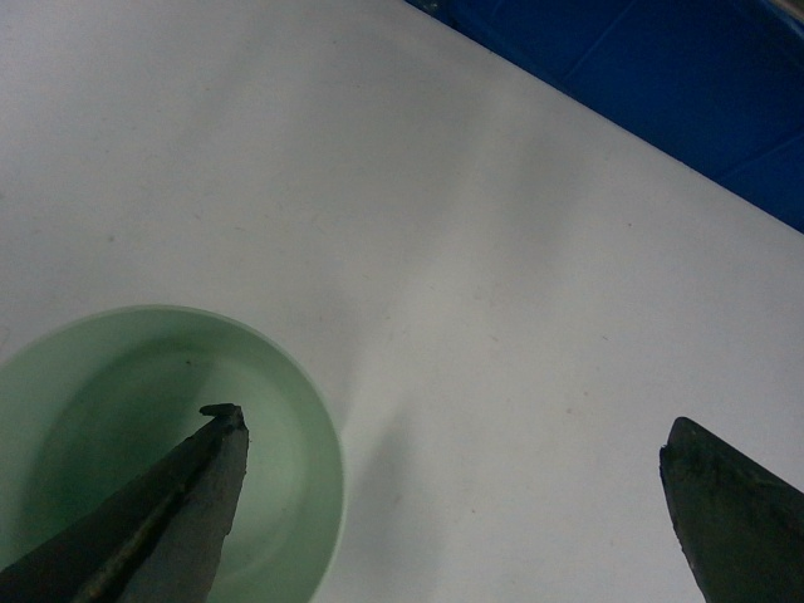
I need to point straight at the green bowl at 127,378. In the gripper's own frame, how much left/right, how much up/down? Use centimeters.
left: 11.6 centimeters / down: 4.4 centimeters

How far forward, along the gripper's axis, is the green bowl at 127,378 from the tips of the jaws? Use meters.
0.070 meters

